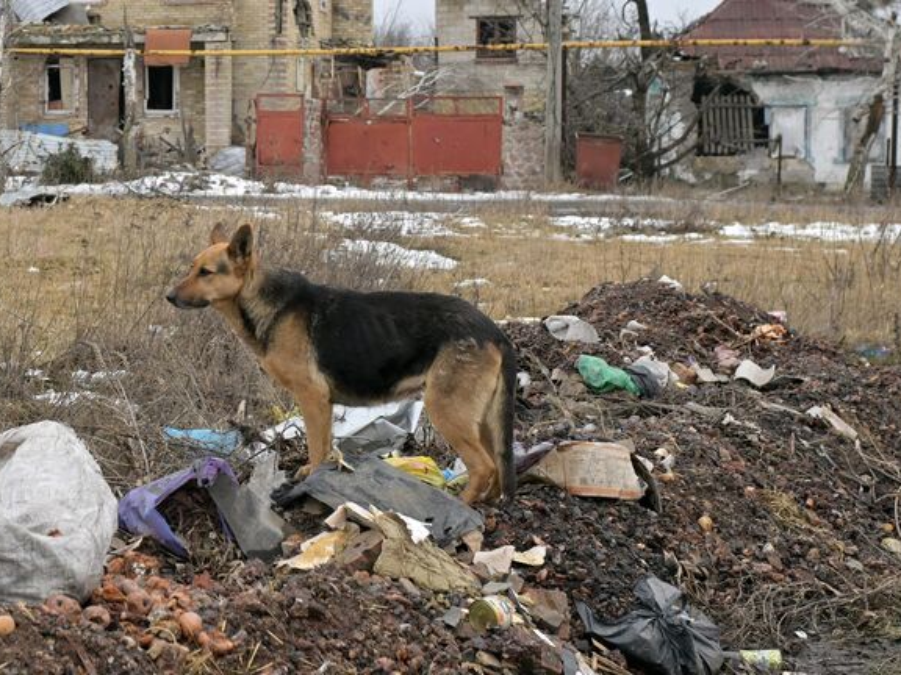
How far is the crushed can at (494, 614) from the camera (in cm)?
460.2
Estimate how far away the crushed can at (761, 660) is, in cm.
535.5
